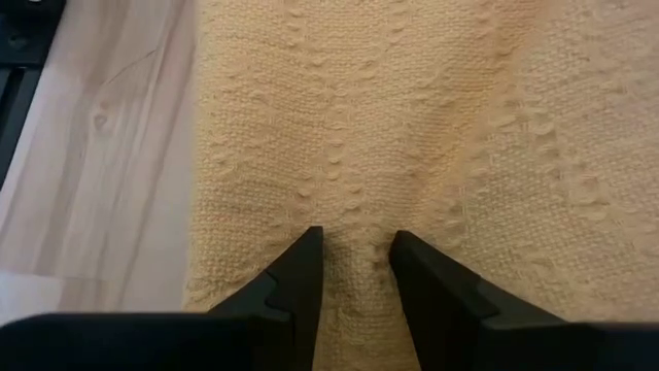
[request] What's farther from the viewpoint: pixel (312, 339) or pixel (234, 120)?
[reply] Pixel (234, 120), by depth.
[request] Is pixel (434, 275) more distant from the camera than 4 centimetres?
[reply] Yep.
[request] Estimate depth: pixel (245, 102). Report lengths in centimetres. Round it.
[reply] Looks like 12 centimetres.
[request] Give me the range from the camera to pixel (78, 154). Report lengths in centimetres. Round it.
[reply] Looks like 12 centimetres.
[request] Give me the depth of pixel (165, 307). Report lengths in centimetres. Round it.
[reply] About 10 centimetres from the camera.
[request] At what distance from the camera does pixel (73, 254) appear? Report lengths in centimetres. Round it.
[reply] 11 centimetres or so.
[request] Work out how far pixel (165, 307) is from pixel (245, 102). Report lengths in centimetres. Round it.
[reply] Looks like 7 centimetres.
[request] What distance separates pixel (312, 339) from pixel (434, 275)? Report lengths in centimetres. Round it.
[reply] They're about 3 centimetres apart.
